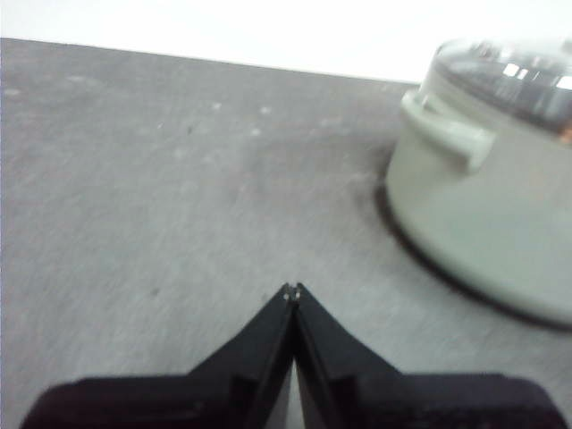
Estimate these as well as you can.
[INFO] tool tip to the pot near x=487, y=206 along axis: 13.4 cm
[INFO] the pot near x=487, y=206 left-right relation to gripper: right
